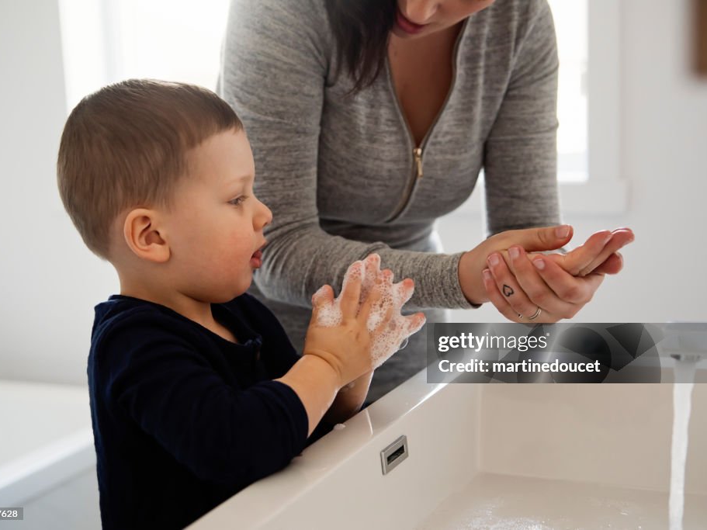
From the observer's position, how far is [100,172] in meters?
0.67

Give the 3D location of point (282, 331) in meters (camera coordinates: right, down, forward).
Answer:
(-0.08, 0.07, 0.88)

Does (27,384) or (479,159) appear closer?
(479,159)

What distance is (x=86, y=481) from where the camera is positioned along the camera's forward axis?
5.40 feet

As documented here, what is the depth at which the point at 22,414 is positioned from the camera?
83.6 inches

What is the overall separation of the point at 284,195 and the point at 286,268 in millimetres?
80

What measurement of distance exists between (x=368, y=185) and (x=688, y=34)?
101 centimetres

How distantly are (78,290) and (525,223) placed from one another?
1560mm

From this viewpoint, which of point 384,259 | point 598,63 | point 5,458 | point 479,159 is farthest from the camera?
point 5,458

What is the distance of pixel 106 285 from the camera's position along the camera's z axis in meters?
2.28

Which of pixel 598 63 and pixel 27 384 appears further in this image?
pixel 27 384

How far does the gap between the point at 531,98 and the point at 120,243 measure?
0.61 m

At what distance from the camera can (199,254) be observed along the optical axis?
707mm

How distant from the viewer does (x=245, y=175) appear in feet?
2.38

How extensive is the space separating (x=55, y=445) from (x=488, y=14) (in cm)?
119

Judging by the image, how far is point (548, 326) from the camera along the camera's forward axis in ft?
3.47

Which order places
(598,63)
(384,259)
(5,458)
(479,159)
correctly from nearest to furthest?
(384,259), (479,159), (598,63), (5,458)

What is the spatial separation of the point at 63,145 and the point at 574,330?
26.4 inches

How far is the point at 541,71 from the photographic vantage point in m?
1.08

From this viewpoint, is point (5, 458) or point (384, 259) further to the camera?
point (5, 458)

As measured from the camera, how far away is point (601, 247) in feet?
2.66

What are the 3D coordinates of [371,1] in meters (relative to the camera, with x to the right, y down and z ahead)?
(0.02, -0.29, 0.91)

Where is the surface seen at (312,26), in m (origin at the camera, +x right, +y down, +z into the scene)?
(-0.05, -0.26, 0.91)
